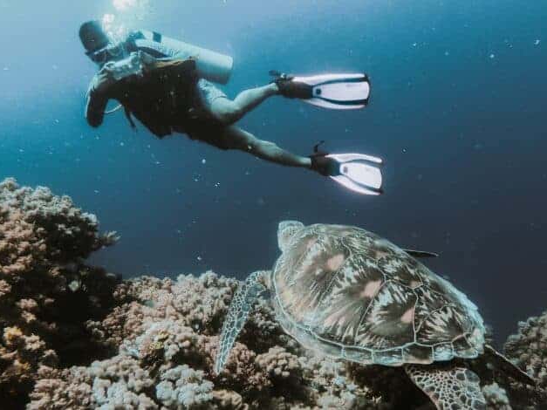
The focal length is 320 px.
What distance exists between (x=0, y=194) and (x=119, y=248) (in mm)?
43160

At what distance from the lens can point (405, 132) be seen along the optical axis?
43.8 m

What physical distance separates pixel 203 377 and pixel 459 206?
4054 cm

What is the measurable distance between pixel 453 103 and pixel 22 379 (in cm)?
5036

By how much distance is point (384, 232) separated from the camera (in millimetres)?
34526

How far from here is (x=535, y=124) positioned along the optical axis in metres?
40.5

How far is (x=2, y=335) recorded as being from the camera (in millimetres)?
2565

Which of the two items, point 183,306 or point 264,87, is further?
point 264,87

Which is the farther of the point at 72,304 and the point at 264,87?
the point at 264,87

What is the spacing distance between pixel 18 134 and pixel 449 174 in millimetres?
86121

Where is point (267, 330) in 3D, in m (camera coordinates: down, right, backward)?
(1.35, -0.07, -3.41)

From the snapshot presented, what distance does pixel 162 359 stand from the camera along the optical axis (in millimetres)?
2527

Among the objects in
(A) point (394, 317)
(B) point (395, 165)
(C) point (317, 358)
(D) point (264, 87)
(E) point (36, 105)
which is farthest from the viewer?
(E) point (36, 105)

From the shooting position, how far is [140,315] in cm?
345

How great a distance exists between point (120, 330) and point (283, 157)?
367 cm

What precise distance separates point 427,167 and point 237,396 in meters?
44.0

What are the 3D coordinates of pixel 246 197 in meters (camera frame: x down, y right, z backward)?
(-1.06, -3.87, -44.54)

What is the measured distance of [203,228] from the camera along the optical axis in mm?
42647

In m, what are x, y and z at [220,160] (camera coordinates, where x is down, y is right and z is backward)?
(-7.06, -8.39, -49.22)

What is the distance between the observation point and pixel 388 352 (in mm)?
2094

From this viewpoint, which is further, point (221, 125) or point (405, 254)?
point (221, 125)

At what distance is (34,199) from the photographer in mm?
3769

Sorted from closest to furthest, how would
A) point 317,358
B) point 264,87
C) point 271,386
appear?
point 271,386
point 317,358
point 264,87
